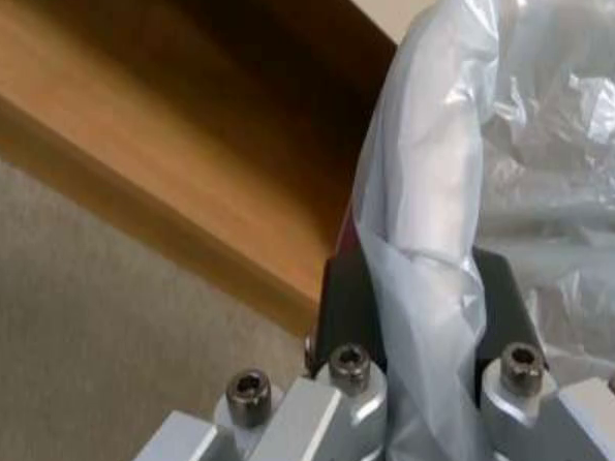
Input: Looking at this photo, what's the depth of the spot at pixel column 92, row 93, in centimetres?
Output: approx. 43.0 centimetres
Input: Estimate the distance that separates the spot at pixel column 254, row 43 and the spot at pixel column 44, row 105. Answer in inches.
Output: approx. 9.7 inches
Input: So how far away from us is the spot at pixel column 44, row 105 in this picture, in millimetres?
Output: approx. 401 millimetres
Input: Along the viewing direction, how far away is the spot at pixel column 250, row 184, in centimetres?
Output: approx. 49.2 centimetres
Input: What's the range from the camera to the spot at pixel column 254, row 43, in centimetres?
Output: approx. 58.5 centimetres
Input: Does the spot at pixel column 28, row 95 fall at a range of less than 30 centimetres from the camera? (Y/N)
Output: N
